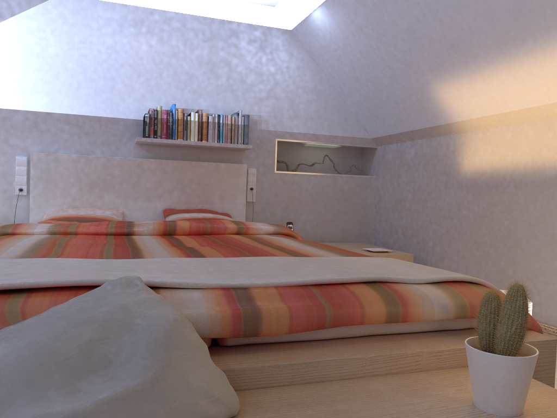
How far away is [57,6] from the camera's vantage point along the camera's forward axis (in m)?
3.65

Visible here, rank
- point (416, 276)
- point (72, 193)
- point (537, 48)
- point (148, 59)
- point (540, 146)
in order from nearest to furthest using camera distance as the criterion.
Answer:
point (416, 276), point (537, 48), point (540, 146), point (72, 193), point (148, 59)

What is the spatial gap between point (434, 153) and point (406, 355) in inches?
112

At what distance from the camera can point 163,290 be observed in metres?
1.23

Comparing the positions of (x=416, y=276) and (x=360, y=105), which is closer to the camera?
(x=416, y=276)

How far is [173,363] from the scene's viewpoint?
87 cm

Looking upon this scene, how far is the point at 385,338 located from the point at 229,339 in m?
0.44

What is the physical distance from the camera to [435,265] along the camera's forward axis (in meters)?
3.75

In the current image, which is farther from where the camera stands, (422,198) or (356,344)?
(422,198)

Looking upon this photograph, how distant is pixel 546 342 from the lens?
4.49 feet

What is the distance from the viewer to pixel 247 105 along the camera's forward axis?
4169 millimetres

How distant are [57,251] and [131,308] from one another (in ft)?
3.49

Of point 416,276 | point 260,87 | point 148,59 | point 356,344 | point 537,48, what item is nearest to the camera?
point 356,344

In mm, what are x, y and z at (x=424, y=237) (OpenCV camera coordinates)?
(1175, 231, 3894)

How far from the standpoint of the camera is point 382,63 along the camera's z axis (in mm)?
3624

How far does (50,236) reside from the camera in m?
2.57

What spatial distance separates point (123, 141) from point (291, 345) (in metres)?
3.03

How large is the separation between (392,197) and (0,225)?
3.19 meters

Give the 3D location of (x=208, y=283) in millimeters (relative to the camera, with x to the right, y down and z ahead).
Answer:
(-185, 196, 1267)

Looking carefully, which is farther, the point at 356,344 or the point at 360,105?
the point at 360,105

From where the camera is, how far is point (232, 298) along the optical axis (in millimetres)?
1224

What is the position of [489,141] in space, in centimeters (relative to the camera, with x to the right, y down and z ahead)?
(142, -45, 325)

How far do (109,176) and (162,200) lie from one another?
44 cm
